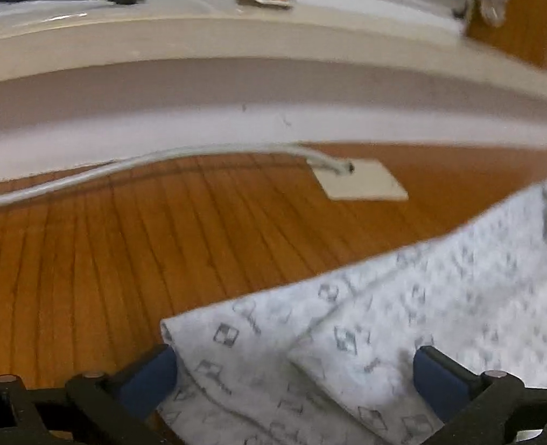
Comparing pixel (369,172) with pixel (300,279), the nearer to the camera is pixel (300,279).
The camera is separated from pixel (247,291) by 7.8 inches.
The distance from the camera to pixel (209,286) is 7.8 inches.
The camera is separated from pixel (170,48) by 8.5 inches.
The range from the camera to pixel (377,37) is 10.4 inches.
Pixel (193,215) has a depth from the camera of 9.6 inches.
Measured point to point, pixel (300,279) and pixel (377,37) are 7.2 inches apart.
